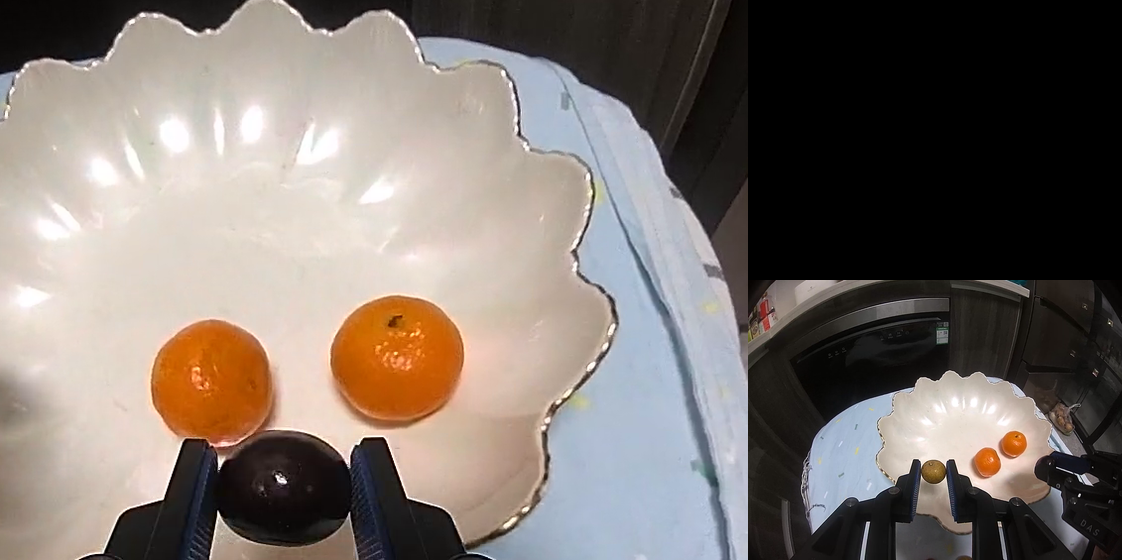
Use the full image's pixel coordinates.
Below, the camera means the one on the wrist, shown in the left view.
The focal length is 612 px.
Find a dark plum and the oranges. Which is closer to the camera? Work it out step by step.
Dark plum: at (285, 489), depth ~ 11.0 cm
Oranges: at (212, 379), depth ~ 19.9 cm
Compare the depths: 11.0 < 19.9
Answer: dark plum
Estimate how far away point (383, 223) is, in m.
0.271
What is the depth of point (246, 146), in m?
0.299
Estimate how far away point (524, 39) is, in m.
0.531
